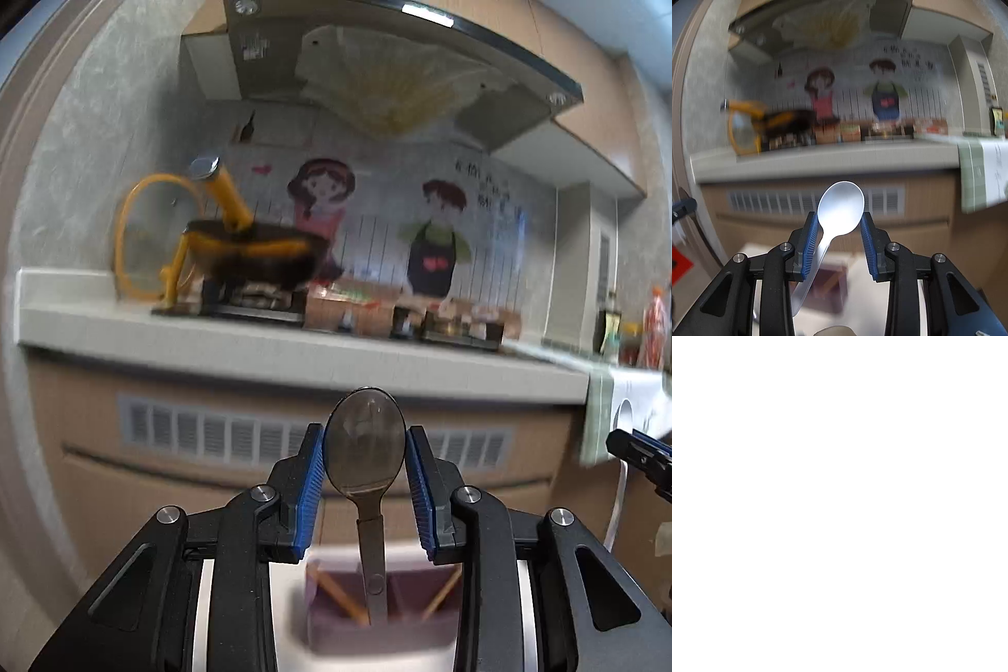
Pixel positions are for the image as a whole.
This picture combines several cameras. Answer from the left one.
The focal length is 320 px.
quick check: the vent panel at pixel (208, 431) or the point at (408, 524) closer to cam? the vent panel at pixel (208, 431)
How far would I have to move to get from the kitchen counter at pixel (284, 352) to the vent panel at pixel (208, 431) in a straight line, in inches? ~6.0 inches
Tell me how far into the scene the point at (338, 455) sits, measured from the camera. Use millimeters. ~120 millimeters
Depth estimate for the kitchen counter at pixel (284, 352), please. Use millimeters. ~350 millimeters
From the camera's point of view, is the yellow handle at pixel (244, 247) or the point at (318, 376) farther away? the yellow handle at pixel (244, 247)
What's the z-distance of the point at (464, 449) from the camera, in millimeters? ~426 millimeters
